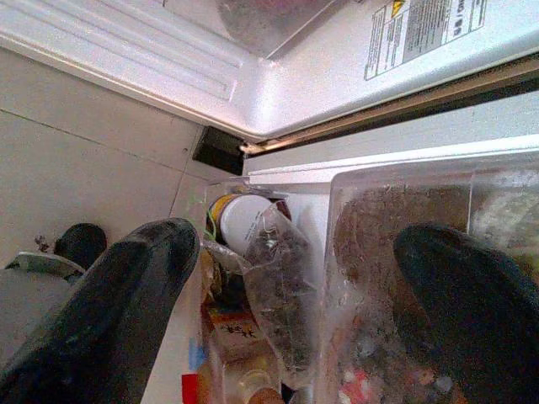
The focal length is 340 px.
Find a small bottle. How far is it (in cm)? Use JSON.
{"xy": [242, 361], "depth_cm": 34.5}
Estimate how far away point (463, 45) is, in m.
0.19
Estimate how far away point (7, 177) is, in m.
0.52
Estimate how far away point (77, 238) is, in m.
0.55
